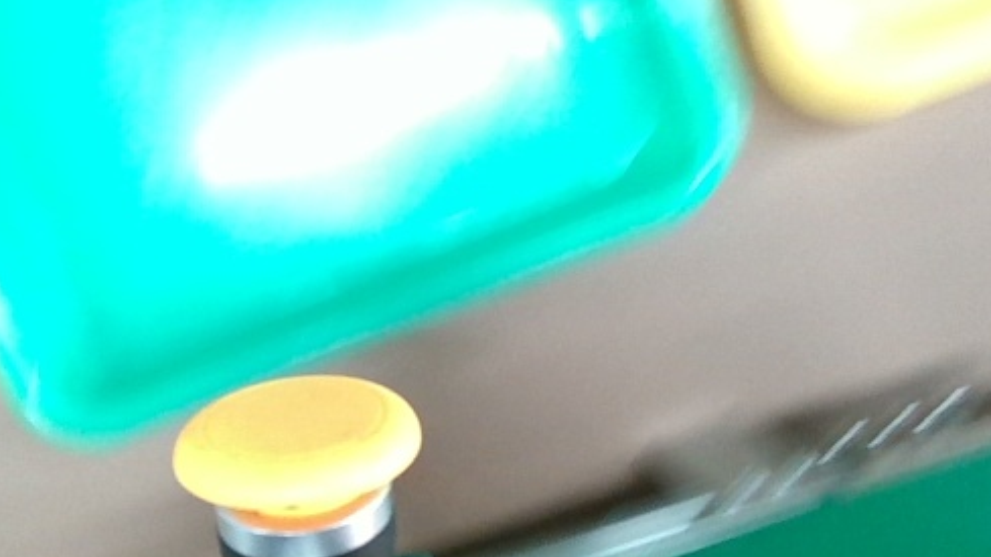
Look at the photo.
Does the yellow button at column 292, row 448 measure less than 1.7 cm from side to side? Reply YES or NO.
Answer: NO
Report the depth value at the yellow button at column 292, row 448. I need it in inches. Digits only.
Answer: 4.9
